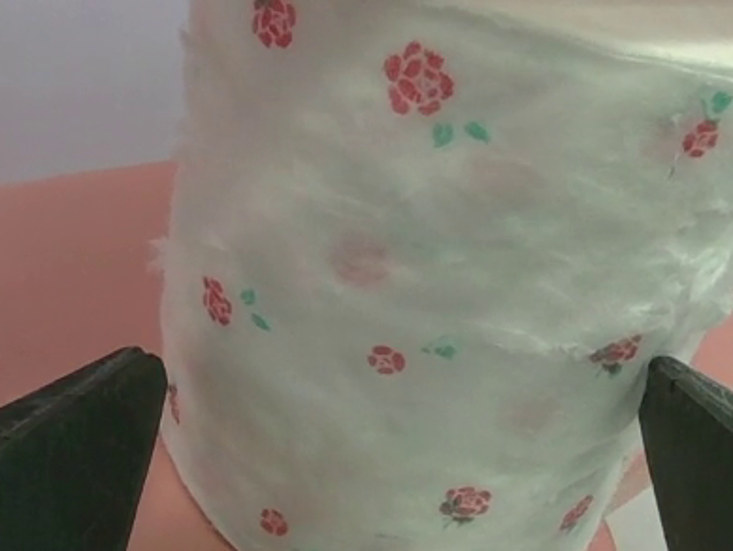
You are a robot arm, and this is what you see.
Question: The spot at (675, 131) — depth, in m? Leave out the unit.
Answer: 0.103

Question: Is the camera closer to the spot at (504, 19) than to the spot at (242, 350)?
Answer: yes

Question: Compute the norm of the vector from the spot at (504, 19) to the spot at (460, 114). (in m) Leave out the unit.
Answer: 0.013

Question: Q: distance between the spot at (713, 223) and the spot at (477, 246), in m? Leave out the unit.
Answer: 0.036

Question: What's the depth of the spot at (713, 223) in this frame, in m? Leave out the unit.
Answer: 0.116

